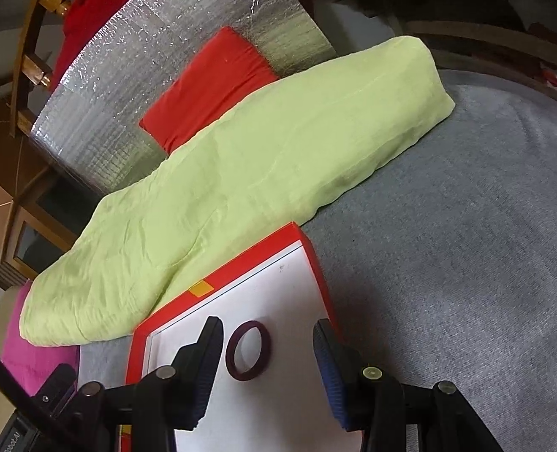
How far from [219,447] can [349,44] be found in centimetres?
97.2

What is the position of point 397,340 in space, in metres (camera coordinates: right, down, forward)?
(0.080, 0.073, 0.147)

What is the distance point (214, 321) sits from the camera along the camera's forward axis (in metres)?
0.111

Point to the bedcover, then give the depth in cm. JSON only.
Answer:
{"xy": [471, 254], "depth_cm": 15.0}

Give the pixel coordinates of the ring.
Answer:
[250, 351]

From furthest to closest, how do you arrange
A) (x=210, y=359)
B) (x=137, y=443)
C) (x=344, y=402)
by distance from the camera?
1. (x=210, y=359)
2. (x=344, y=402)
3. (x=137, y=443)

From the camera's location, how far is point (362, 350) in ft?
0.513

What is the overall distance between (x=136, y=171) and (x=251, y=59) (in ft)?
1.860

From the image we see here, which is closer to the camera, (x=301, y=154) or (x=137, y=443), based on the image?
(x=137, y=443)

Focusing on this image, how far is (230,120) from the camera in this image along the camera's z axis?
34.0cm

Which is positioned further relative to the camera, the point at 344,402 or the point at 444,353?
the point at 444,353

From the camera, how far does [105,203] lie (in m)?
0.597

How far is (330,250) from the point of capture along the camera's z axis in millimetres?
231

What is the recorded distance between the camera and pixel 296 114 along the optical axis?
26.3cm

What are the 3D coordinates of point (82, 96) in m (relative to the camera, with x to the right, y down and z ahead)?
(-0.634, -0.460, 0.597)

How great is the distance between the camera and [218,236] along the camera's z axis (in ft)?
0.942

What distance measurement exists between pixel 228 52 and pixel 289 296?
67.7 cm

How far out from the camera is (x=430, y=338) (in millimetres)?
134

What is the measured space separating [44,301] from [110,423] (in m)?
0.529
